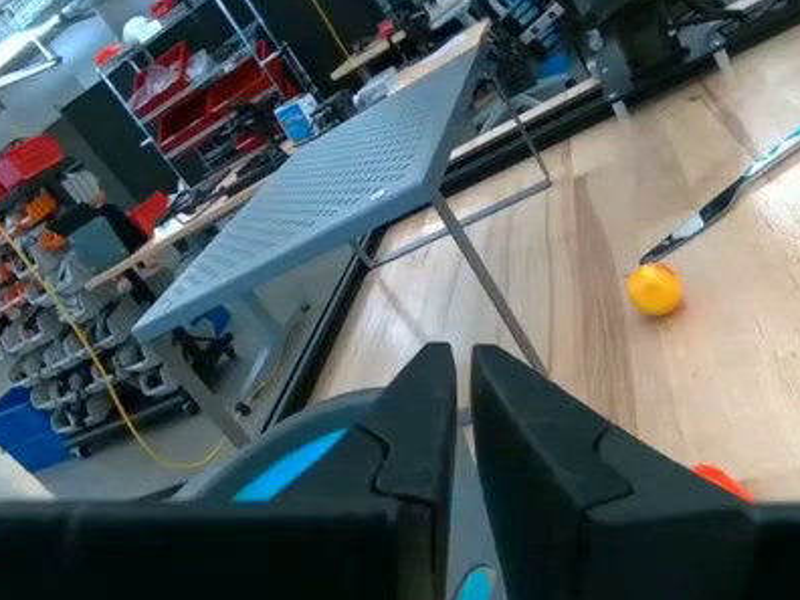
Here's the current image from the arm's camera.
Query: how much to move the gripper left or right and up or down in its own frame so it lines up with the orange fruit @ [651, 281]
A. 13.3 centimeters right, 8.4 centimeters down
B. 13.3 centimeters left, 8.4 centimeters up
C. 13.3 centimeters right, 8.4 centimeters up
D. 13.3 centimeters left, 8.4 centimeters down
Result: A. 13.3 centimeters right, 8.4 centimeters down
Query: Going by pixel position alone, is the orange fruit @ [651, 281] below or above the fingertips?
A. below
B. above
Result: B. above
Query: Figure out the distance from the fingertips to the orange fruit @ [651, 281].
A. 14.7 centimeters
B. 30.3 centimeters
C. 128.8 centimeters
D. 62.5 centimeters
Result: B. 30.3 centimeters
